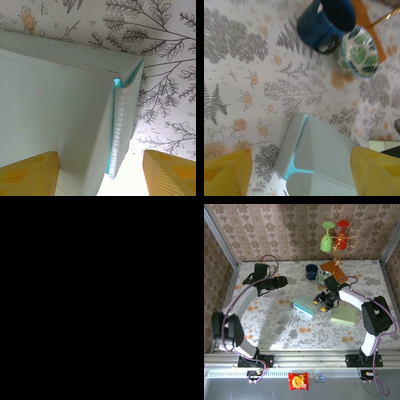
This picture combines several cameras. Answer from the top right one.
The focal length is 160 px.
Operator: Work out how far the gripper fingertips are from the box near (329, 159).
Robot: 14.5cm
